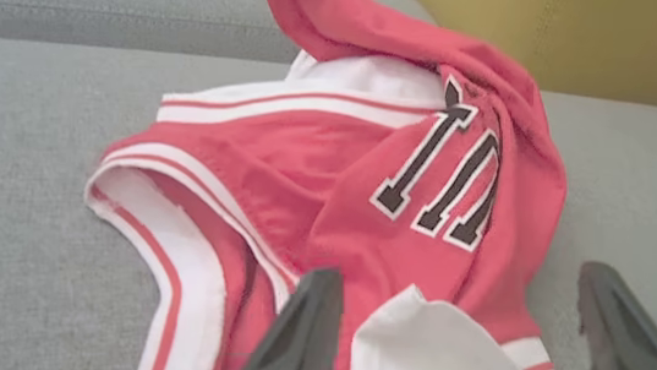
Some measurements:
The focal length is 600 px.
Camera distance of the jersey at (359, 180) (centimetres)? Estimated at 23.3 cm.
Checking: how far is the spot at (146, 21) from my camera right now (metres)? Estimated at 0.572 m.
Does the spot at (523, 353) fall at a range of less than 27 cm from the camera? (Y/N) Y
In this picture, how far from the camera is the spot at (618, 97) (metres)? 0.717 m or so.
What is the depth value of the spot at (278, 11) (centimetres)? It's about 36.7 cm away.
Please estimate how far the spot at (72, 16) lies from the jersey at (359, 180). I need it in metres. Close to 0.411 m.
